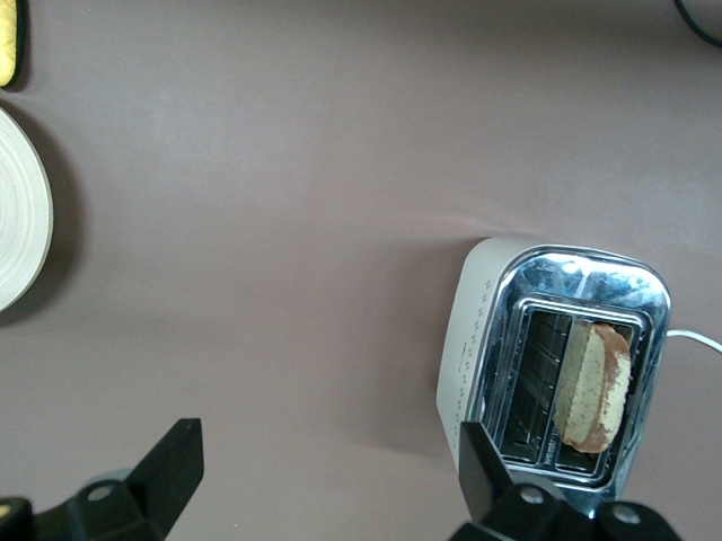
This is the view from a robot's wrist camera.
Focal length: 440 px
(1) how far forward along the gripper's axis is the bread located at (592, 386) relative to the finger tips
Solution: Around 17.1 cm to go.
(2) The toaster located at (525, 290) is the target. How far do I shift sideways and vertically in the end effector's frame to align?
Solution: Shift 14.7 cm to the right and 2.1 cm up.
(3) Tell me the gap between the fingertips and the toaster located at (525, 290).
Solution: It measures 25.1 cm.
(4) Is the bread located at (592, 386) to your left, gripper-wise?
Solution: No
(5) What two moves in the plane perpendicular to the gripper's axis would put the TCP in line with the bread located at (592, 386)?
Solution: The alignment correction needed for the bread located at (592, 386) in the gripper's frame is 19.3 cm to the right and 5.0 cm down.
